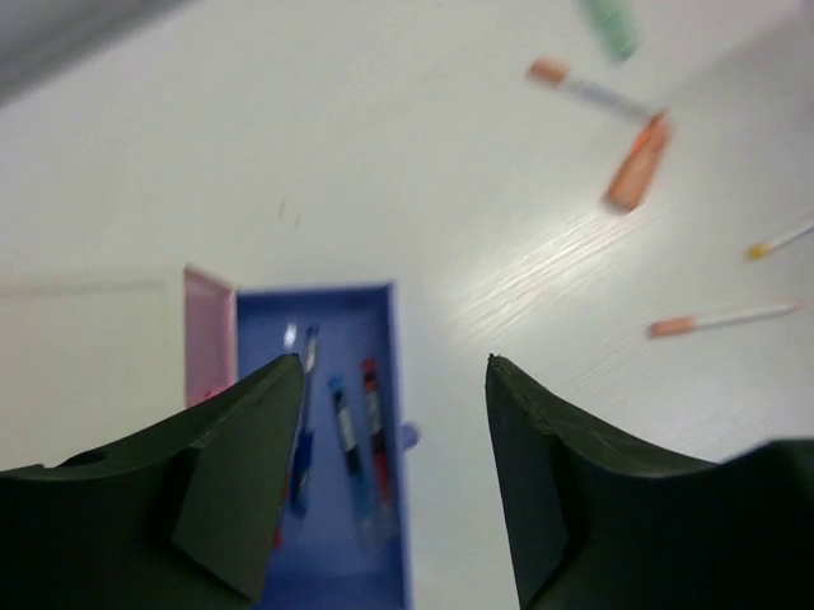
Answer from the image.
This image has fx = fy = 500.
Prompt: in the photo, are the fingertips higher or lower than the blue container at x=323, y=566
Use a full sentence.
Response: The fingertips are higher in the photo.

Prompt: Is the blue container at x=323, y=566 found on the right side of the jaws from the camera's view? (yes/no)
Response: no

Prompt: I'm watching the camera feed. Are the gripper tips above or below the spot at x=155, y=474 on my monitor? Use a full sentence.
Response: In the picture, the gripper tips are above the spot at x=155, y=474.

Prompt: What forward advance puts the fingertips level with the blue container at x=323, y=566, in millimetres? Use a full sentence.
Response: For the fingertips to be even with the blue container at x=323, y=566, the arm must advance 13 millimetres.

